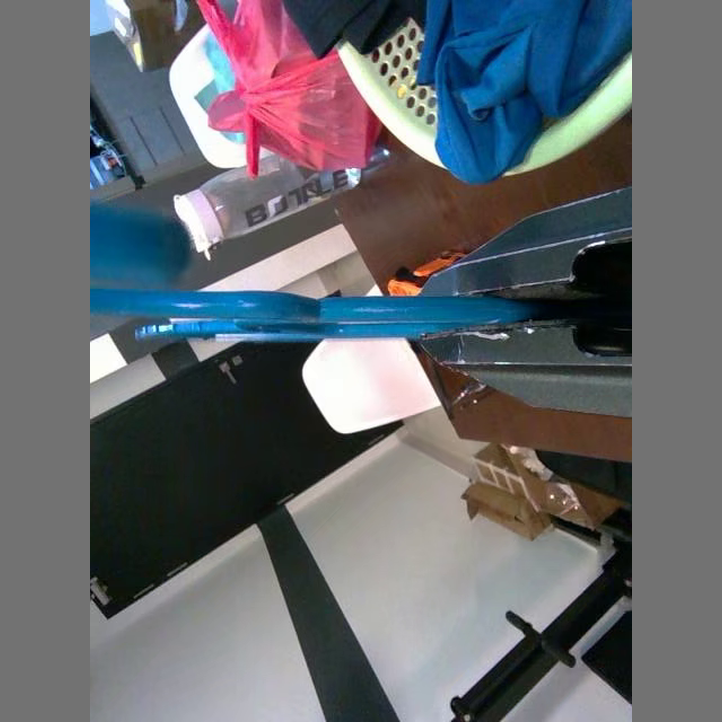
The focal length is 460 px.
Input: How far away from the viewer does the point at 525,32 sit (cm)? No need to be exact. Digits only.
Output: 18
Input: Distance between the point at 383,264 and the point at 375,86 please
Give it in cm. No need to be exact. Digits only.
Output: 36
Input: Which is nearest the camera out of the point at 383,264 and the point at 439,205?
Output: point at 439,205
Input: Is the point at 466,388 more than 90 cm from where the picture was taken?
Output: No
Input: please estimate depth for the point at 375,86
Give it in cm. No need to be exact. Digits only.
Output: 31
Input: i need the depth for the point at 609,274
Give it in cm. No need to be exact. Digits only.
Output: 7
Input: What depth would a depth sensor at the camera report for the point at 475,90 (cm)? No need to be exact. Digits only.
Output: 20
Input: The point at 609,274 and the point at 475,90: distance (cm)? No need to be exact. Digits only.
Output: 17
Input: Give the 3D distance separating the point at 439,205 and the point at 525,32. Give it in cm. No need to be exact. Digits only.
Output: 29
